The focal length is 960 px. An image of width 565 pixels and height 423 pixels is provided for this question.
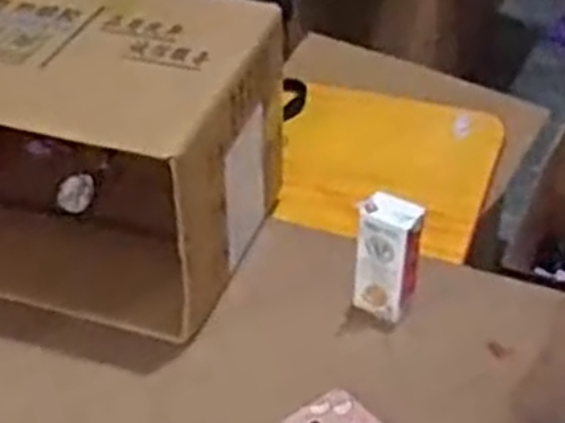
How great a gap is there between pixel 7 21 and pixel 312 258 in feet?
1.264

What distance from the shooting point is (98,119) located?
0.858 m

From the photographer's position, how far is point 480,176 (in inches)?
47.54

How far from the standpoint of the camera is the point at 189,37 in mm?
936

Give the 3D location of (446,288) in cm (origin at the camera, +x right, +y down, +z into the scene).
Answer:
(16.8, 7.9, 97.3)

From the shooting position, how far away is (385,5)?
6.290 ft

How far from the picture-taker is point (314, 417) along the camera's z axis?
34.20 inches

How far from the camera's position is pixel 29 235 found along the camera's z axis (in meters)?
1.087

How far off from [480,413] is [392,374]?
10.2cm

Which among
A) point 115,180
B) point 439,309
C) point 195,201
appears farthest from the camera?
point 115,180

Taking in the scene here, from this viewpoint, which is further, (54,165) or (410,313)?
(54,165)

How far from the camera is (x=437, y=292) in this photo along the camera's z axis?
97.7cm

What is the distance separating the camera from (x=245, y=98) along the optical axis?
0.921 m

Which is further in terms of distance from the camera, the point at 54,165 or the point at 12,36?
the point at 54,165

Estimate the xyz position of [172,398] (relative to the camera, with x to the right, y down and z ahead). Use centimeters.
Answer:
(-11.1, 18.9, 95.6)

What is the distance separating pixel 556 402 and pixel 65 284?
1.778 feet

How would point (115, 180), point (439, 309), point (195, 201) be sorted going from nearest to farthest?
point (195, 201)
point (439, 309)
point (115, 180)

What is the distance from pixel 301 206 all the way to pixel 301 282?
16.3 cm

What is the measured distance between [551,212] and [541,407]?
634 millimetres

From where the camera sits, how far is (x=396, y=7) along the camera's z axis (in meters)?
1.908

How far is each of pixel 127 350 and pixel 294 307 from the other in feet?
0.582

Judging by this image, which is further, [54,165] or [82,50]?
[54,165]

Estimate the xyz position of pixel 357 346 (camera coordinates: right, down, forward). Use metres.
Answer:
(0.077, 0.139, 0.971)
